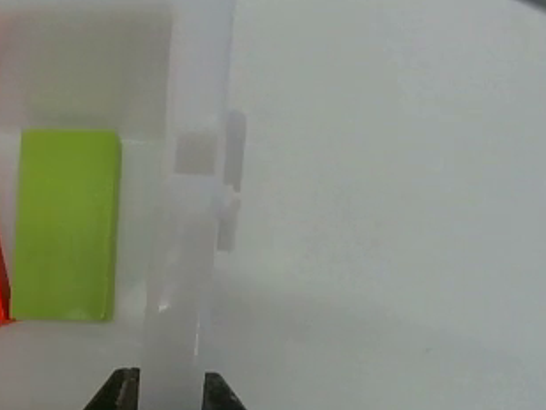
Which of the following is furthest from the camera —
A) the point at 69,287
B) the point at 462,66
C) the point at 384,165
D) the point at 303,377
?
the point at 462,66

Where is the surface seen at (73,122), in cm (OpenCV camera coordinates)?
(-5.2, -2.1, 17.8)

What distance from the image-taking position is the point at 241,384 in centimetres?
23.8

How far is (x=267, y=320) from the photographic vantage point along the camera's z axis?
0.809ft

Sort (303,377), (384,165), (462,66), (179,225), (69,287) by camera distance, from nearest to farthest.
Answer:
(179,225), (69,287), (303,377), (384,165), (462,66)

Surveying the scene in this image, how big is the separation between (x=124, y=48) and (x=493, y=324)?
0.213 metres

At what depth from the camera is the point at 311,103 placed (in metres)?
0.268

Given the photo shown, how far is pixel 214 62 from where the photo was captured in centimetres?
12.1

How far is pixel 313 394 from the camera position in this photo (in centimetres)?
25.1

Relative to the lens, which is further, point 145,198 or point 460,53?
point 460,53

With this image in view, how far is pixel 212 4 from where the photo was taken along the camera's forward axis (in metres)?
0.123

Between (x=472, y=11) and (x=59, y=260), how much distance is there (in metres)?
0.216

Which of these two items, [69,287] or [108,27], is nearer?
[108,27]

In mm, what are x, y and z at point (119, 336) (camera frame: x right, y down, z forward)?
(-41, 35, 181)

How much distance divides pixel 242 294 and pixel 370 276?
0.054 meters

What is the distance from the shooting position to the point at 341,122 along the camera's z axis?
0.897 ft

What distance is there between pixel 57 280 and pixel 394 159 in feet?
0.508

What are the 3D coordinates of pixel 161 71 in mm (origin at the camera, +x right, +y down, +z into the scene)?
(-23, -27, 144)

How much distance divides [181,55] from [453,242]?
0.639 ft

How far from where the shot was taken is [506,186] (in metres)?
0.309

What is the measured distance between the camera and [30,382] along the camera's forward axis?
0.175m

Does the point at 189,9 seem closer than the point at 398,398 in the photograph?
Yes
